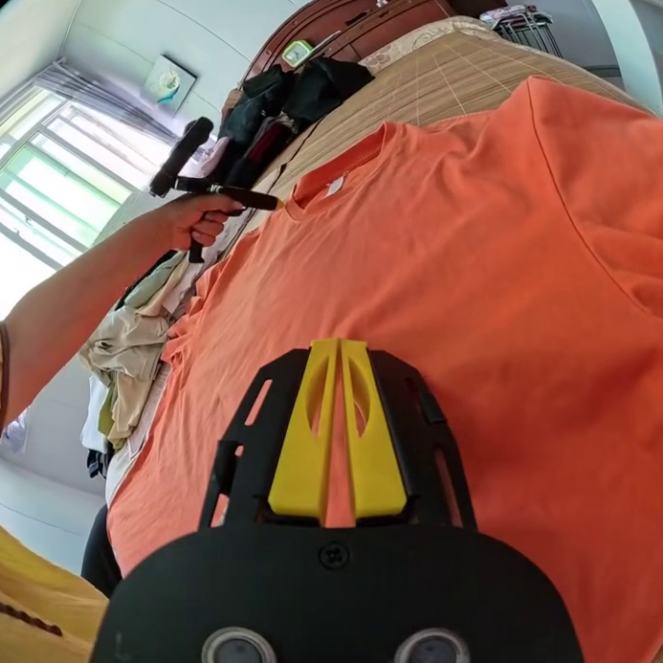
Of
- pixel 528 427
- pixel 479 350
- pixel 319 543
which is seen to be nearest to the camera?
pixel 319 543

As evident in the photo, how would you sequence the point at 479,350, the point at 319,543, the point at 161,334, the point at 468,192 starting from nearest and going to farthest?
the point at 319,543 → the point at 479,350 → the point at 468,192 → the point at 161,334

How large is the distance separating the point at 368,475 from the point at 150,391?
881 mm

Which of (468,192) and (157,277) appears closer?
(468,192)

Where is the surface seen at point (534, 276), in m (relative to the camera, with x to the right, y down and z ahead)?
(0.116, -0.035, 0.127)

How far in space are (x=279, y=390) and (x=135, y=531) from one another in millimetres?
455

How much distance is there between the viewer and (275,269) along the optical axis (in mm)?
386

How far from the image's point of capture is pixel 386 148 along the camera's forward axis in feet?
1.09

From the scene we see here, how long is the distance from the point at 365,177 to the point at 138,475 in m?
0.67

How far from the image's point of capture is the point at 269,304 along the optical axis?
1.118ft

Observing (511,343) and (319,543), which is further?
(511,343)

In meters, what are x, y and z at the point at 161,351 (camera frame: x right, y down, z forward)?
(-0.527, 0.052, 0.734)

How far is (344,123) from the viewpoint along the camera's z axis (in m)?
0.71

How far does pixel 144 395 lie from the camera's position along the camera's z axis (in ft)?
2.31

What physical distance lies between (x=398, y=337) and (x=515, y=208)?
0.424 ft

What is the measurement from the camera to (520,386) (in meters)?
0.11

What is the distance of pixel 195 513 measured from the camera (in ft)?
0.76

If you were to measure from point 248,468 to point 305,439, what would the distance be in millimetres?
19

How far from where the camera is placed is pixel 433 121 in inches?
12.58

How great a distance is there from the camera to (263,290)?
14.81 inches

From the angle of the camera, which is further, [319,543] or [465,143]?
[465,143]

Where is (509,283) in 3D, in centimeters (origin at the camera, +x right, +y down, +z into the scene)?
(10.4, -3.0, 13.6)

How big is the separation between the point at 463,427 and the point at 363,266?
0.17 meters
